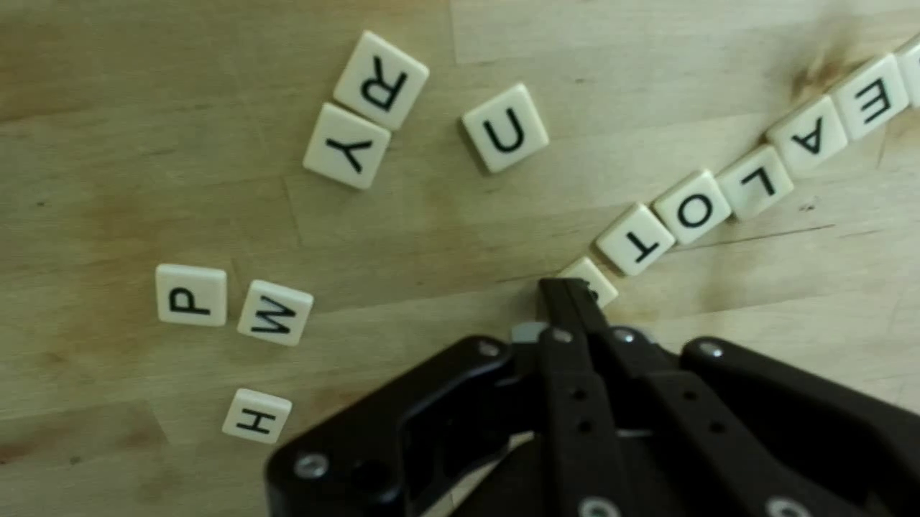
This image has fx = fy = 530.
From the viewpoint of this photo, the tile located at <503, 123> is 14.3 centimetres away.
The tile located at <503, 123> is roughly 1.9 centimetres across.
